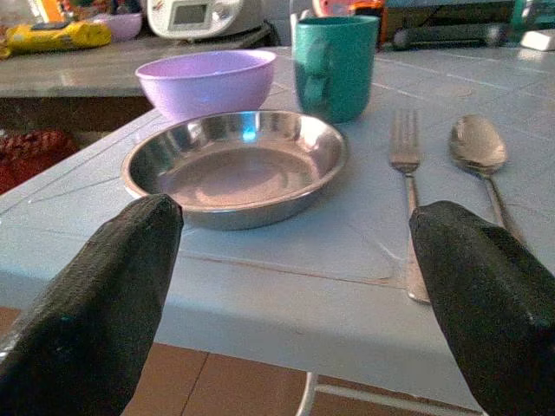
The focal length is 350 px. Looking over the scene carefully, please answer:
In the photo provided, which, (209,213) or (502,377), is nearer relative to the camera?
(502,377)

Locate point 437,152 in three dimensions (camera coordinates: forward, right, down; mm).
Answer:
(284, 131, -40)

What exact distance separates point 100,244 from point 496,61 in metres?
0.62

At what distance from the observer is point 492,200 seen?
0.22 meters

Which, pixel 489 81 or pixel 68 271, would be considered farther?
pixel 489 81

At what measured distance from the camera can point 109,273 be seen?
0.06 meters

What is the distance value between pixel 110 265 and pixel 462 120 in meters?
0.29

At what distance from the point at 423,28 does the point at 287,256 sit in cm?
60.1

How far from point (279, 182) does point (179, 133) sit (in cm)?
9.8

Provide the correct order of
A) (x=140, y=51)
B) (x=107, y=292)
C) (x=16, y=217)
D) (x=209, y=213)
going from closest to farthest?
(x=107, y=292) < (x=209, y=213) < (x=16, y=217) < (x=140, y=51)

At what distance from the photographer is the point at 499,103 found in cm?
37.2

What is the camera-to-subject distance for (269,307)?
0.530ft

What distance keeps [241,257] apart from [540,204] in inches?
7.37

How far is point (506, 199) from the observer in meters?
0.22

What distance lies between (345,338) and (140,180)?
0.17 metres

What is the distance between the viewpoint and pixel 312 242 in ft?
0.66

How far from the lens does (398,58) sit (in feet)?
1.93

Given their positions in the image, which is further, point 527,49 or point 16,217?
point 527,49

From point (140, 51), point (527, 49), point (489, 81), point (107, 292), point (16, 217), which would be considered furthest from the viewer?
point (140, 51)

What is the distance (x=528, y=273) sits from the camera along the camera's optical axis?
6.4cm

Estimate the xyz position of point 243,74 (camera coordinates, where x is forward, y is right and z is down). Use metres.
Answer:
(0.306, -0.029, -0.112)

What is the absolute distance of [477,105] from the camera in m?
0.37

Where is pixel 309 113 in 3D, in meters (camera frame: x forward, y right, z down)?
(0.334, 0.031, -0.085)
